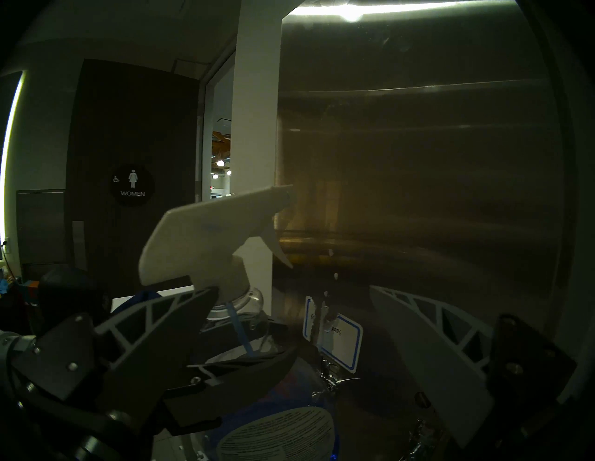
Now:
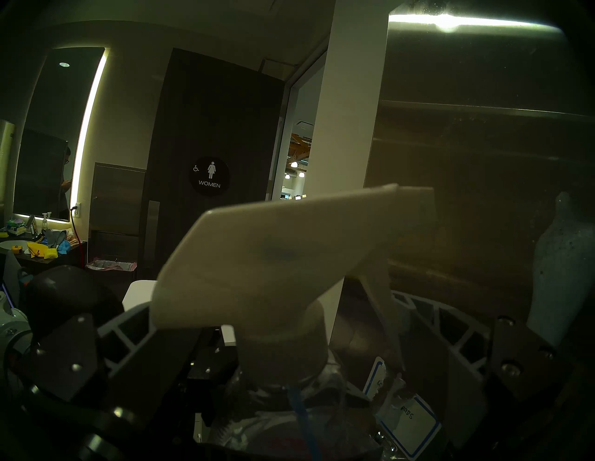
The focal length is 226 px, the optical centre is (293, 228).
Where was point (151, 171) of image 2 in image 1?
[70, 189]
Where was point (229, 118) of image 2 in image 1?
[145, 122]
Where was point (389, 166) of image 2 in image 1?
[290, 148]
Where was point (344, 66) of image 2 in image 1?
[251, 66]
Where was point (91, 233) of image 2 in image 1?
[23, 267]
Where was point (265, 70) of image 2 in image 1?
[178, 70]
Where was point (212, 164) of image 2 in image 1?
[133, 172]
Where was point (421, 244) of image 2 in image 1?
[318, 201]
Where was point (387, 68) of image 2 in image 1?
[281, 69]
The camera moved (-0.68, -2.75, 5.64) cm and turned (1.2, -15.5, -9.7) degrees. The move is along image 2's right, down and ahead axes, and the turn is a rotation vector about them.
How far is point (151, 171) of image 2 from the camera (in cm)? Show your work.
In image 1: (70, 189)
Lens distortion: too large to triangulate
Depth ≈ 152.6 cm
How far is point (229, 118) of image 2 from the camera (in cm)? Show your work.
In image 1: (145, 122)
Lens distortion: too large to triangulate
Depth ≈ 164.2 cm
